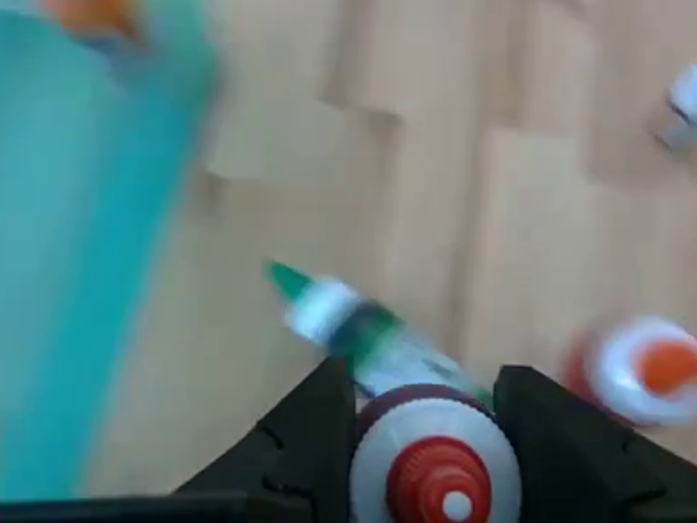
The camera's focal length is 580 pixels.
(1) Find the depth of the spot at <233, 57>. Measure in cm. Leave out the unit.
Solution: 29.4
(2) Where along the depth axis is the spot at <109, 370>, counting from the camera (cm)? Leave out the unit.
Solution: 25.5
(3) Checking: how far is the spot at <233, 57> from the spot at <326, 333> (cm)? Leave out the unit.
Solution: 15.5
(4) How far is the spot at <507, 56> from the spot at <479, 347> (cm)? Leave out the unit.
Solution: 14.6
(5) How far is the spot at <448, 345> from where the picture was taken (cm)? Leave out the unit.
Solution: 24.7
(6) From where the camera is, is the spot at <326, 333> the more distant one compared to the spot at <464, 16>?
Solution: No.
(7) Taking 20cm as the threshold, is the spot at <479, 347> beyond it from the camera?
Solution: Yes.
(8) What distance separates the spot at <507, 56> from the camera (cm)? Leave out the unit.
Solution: 28.4
